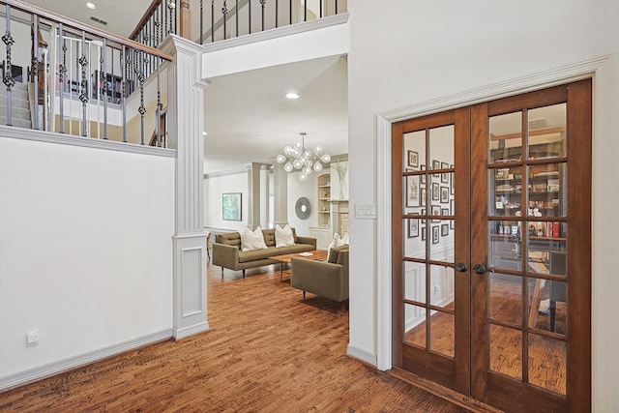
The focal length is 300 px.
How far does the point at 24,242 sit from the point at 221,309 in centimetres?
220

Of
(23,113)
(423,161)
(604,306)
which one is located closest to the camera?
(604,306)

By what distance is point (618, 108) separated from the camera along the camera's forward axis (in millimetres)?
1478

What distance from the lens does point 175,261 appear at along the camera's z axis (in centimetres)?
300

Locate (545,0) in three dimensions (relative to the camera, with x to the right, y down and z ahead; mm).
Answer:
(1316, -1151, 1688)

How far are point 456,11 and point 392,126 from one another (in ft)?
2.75

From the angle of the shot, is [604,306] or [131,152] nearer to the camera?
[604,306]

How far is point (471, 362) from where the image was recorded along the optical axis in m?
2.02

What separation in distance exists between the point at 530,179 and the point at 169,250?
9.92 ft

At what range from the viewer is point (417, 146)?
2.31 meters

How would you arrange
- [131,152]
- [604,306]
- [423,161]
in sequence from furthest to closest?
[131,152], [423,161], [604,306]

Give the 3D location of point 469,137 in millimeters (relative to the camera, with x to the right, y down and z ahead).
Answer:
(1077, -462, 2031)

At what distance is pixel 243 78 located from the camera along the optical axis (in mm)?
3111

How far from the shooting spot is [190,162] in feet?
10.2

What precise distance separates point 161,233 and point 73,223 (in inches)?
27.0

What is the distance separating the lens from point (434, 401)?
203 cm

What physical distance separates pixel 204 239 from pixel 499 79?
2.85 meters

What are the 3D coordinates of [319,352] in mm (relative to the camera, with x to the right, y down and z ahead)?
(92, 1320, 2730)

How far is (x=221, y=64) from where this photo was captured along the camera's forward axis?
305 centimetres

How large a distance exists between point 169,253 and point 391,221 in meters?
2.15

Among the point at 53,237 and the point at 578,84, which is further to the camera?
the point at 53,237

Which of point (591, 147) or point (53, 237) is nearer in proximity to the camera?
point (591, 147)

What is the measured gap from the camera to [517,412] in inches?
72.1
